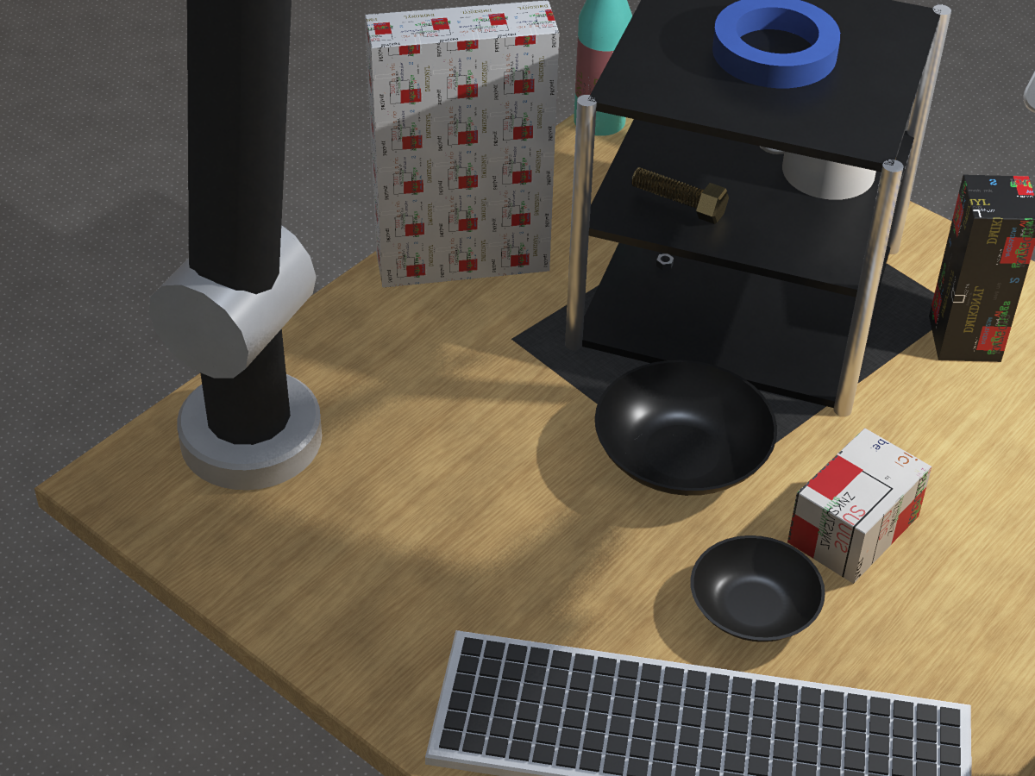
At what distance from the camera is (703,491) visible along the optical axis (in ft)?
5.30

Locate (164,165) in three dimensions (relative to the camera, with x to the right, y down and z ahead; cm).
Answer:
(-63.5, -39.9, 322.6)

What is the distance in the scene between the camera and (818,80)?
1624 millimetres

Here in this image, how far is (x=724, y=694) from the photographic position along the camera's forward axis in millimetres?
1483

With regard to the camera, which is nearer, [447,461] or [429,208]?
[447,461]

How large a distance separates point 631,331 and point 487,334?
0.14 meters

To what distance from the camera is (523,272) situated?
1.88m

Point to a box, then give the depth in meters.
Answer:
(858, 504), 1.567 meters

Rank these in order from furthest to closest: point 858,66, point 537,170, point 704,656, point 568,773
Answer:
point 537,170
point 858,66
point 704,656
point 568,773

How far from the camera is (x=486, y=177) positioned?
1783 mm

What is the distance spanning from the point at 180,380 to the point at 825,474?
4.870ft

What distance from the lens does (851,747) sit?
1.45m

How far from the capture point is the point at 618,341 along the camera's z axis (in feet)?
5.90

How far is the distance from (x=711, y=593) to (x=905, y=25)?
57.0cm

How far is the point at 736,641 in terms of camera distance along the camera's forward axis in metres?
1.54

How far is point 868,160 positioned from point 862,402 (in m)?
0.30

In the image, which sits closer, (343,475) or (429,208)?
(343,475)

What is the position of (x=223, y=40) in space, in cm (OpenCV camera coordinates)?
(-21.7, -25.6, 132.4)
